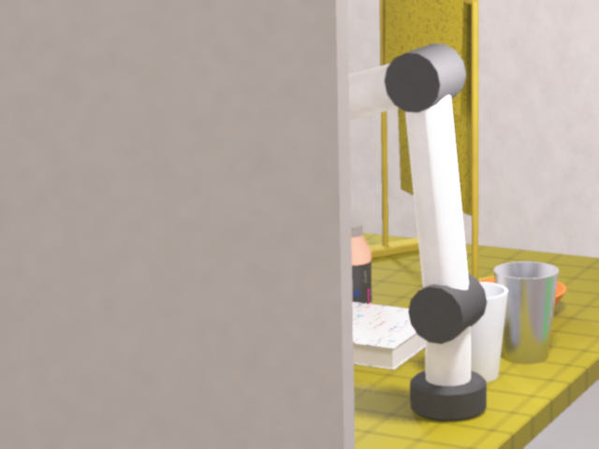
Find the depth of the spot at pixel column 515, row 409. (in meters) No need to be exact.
about 1.9 metres
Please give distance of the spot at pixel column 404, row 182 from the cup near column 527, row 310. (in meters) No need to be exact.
about 0.5 metres
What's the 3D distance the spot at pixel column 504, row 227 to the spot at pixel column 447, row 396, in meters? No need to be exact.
about 3.0 metres
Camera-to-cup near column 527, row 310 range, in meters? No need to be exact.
about 2.1 metres
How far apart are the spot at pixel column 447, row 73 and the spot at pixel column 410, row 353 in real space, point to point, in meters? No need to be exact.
about 0.4 metres
